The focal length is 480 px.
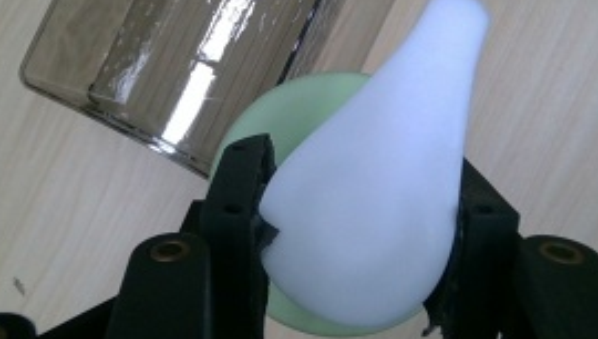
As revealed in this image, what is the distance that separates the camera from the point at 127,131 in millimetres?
289

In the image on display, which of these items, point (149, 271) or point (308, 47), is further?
point (308, 47)

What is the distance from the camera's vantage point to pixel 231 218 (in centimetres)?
8.1

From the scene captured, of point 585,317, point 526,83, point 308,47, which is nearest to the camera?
point 585,317

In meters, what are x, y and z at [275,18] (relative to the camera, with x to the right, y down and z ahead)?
(-0.017, -0.113, 0.354)

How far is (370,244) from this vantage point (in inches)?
3.39

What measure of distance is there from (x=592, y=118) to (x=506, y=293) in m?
0.300

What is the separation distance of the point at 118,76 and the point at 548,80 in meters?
0.314

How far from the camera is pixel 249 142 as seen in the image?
12.1cm

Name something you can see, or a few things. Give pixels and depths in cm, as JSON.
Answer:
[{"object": "bin", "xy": [191, 7], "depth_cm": 36.0}]

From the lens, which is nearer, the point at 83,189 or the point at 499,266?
the point at 499,266

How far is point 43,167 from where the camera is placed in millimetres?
370

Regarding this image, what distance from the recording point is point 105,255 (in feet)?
1.192

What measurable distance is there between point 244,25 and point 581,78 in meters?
0.242

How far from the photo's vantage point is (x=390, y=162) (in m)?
0.087

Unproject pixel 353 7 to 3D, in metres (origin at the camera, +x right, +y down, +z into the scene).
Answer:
(0.040, -0.119, 0.348)

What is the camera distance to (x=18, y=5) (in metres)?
0.376
